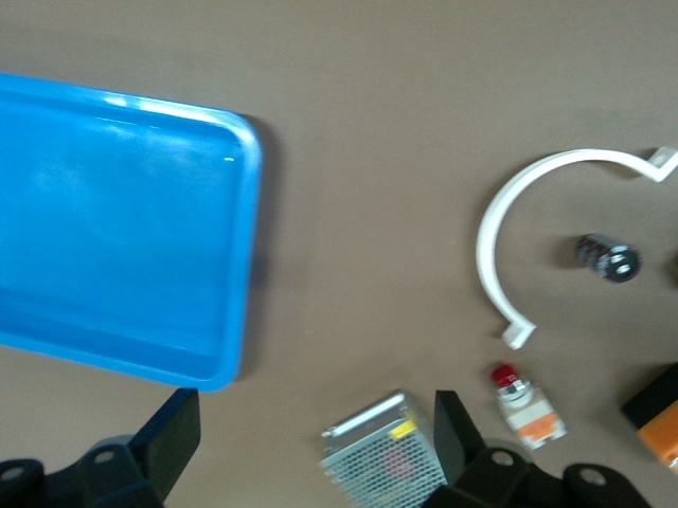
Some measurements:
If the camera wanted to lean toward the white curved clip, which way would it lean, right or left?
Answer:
right
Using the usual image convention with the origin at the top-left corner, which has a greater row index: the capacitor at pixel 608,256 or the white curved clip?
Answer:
the capacitor
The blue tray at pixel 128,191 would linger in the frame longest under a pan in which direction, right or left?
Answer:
left
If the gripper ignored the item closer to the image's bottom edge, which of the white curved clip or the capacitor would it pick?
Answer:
the white curved clip
